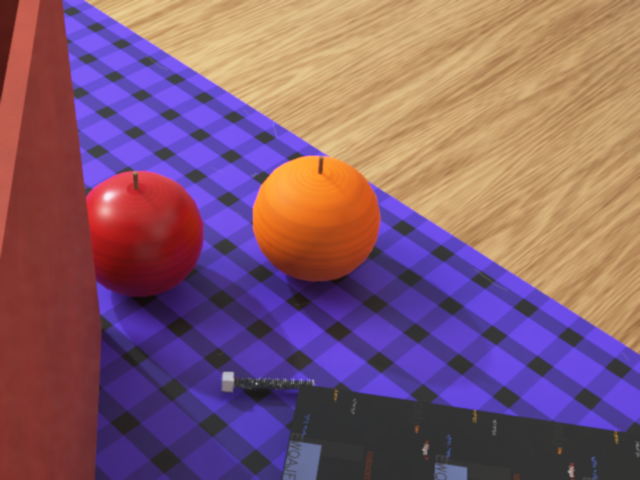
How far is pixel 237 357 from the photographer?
51.0 cm

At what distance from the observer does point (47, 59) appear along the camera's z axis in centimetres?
34.2

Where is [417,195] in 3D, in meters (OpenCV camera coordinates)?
(0.175, -0.080, 1.827)

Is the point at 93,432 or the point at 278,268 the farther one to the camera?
the point at 278,268

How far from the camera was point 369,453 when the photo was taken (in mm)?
455

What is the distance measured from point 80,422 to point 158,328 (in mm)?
122

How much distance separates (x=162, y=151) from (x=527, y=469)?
0.302 meters

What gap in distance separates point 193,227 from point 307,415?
114mm

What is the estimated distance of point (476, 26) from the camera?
7.460 feet

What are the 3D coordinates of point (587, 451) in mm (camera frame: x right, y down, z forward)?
(122, 96, 463)

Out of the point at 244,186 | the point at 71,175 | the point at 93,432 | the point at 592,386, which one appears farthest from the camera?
the point at 244,186

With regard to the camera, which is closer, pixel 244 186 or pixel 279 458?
pixel 279 458

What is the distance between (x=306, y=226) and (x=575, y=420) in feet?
0.532

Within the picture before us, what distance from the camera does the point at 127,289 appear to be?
20.11 inches

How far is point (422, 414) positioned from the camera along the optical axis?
1.551ft

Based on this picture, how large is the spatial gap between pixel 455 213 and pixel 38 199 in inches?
59.98

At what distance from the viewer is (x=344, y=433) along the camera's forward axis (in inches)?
18.19

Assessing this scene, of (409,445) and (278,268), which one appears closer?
(409,445)

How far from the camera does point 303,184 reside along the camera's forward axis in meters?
0.517

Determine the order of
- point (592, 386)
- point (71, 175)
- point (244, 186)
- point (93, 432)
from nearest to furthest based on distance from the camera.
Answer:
point (71, 175) → point (93, 432) → point (592, 386) → point (244, 186)

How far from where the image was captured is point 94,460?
455mm

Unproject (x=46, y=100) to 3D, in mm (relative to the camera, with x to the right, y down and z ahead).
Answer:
(-90, -46, 335)

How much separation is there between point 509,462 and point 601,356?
0.331ft
